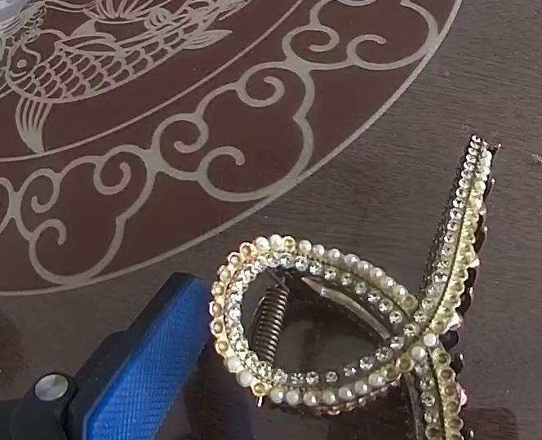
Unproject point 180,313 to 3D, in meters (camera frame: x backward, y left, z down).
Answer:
(-0.123, 0.023, 0.023)

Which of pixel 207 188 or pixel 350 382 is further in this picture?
pixel 207 188

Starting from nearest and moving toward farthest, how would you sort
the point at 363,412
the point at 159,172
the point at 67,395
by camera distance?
the point at 67,395 < the point at 363,412 < the point at 159,172

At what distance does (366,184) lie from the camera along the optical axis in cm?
17.1

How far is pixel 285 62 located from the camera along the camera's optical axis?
0.206 metres

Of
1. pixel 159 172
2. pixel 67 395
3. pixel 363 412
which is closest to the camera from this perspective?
pixel 67 395

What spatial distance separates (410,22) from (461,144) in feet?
0.222

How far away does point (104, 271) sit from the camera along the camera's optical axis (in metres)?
0.184

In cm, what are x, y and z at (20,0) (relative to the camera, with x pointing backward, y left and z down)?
(-29.7, 18.5, -13.7)

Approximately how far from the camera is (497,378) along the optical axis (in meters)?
0.131

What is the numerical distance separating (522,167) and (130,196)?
14.8 cm

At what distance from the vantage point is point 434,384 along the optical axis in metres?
0.101

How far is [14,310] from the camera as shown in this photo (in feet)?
0.614

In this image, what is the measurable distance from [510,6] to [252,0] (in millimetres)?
124

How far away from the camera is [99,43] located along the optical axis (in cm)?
24.6

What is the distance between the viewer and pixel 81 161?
211 millimetres

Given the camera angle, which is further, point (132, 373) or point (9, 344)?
point (9, 344)

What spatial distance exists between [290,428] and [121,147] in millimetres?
131

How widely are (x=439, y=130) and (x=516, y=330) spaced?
7.8 cm

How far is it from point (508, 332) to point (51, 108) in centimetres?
22.4

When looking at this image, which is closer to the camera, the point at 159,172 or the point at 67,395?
the point at 67,395

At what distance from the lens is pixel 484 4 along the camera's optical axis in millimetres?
194

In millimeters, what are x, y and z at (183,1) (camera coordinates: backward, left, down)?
(-244, 51, -110)
